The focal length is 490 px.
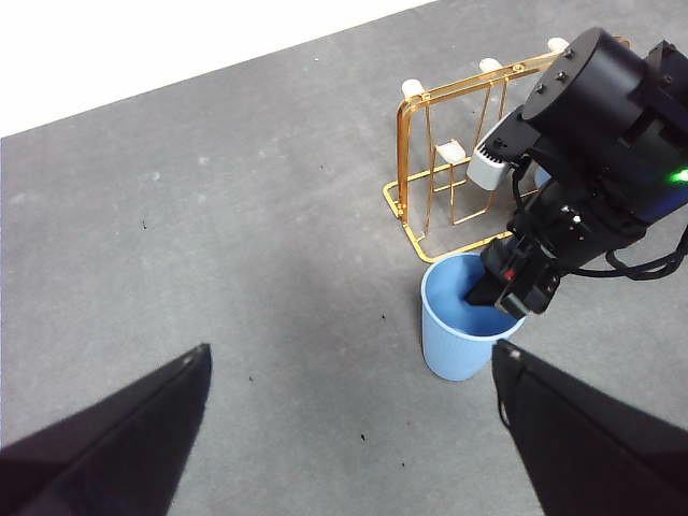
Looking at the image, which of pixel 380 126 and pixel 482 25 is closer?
pixel 380 126

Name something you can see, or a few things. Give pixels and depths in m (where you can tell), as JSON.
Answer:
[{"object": "rack", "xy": [452, 161], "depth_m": 0.440}, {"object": "cup", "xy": [462, 334]}]

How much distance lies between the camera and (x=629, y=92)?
10.50 inches

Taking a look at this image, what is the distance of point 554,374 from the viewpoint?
0.107 meters

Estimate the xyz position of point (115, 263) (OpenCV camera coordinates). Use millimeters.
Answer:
(-285, 6, 591)

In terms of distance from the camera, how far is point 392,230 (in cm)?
58.2

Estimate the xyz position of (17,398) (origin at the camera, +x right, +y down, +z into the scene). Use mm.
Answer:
(-341, 143, 500)

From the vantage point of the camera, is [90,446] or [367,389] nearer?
[90,446]

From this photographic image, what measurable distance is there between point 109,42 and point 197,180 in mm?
249

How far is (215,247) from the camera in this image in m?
0.592

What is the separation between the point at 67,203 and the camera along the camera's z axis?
0.660 metres

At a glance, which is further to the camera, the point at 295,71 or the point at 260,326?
the point at 295,71

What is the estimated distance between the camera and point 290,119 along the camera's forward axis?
2.355 ft

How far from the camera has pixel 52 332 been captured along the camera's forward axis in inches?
21.35

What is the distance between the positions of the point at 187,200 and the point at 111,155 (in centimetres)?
16.5

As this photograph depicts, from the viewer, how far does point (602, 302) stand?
19.64 inches

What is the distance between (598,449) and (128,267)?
1.933 feet
